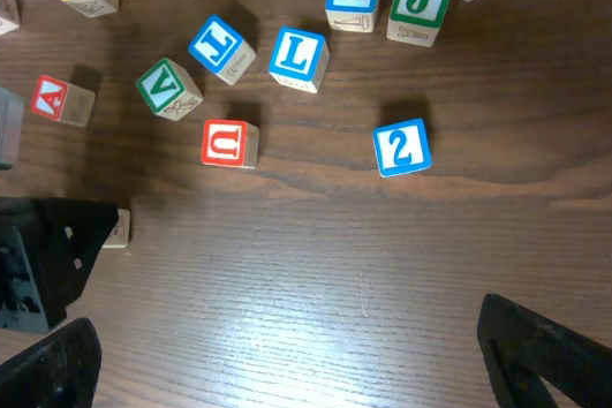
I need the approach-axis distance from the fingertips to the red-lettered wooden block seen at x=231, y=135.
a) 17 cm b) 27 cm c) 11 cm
a) 17 cm
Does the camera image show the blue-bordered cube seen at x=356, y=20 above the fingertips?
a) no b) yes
b) yes
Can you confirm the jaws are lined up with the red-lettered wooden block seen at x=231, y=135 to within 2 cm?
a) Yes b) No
b) No
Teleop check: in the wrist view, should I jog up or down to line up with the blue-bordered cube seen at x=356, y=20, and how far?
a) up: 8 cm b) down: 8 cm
a) up: 8 cm
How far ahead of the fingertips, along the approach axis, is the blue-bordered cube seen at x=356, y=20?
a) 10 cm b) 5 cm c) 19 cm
c) 19 cm
